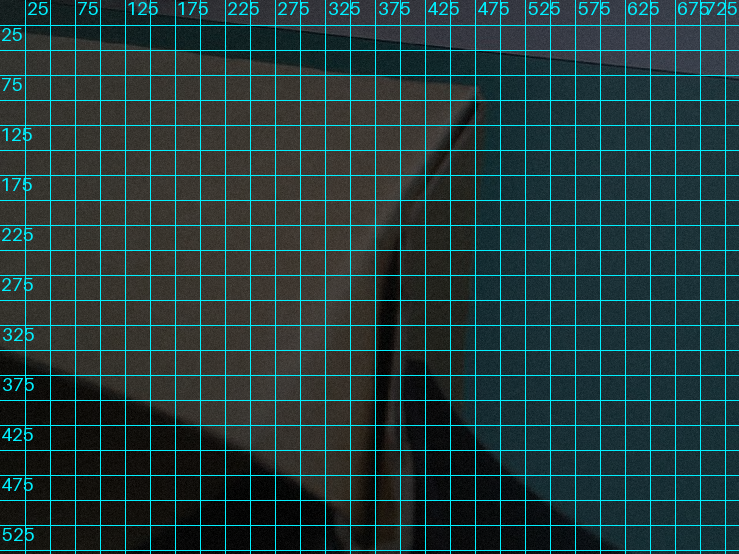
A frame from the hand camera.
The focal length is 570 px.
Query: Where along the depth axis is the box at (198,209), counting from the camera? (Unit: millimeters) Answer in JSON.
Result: {"value_mm": 96}
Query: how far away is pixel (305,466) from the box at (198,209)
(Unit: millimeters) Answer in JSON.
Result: {"value_mm": 46}
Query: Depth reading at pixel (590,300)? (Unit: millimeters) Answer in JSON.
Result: {"value_mm": 284}
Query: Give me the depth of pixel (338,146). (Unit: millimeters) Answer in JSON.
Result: {"value_mm": 108}
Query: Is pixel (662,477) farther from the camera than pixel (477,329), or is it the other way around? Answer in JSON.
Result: {"value": "pixel (477,329)"}
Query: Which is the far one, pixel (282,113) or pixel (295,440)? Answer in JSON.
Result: {"value": "pixel (282,113)"}
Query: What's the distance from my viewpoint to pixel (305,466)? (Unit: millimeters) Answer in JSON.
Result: {"value_mm": 72}
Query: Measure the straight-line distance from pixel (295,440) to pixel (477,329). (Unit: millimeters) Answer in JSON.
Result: {"value_mm": 222}
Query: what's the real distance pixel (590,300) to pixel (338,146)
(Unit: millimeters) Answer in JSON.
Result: {"value_mm": 215}
